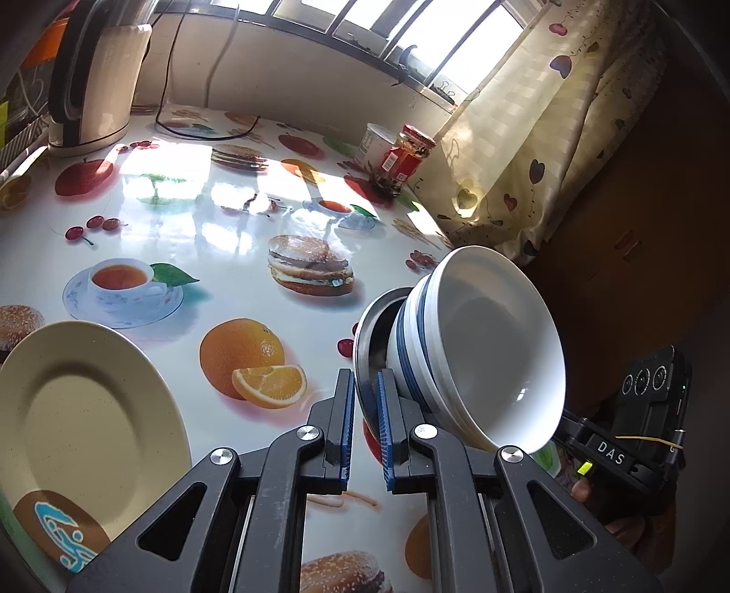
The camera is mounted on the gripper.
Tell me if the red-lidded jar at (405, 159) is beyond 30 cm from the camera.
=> Yep.
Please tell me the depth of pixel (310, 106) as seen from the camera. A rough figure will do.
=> 50 cm.
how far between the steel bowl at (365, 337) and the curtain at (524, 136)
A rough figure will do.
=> 64 cm.
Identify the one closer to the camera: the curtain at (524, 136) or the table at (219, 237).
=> The table.
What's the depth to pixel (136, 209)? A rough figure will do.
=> 19 cm.
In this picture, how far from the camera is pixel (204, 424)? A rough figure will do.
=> 14 cm.
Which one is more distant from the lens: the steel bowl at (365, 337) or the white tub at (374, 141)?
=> The white tub.
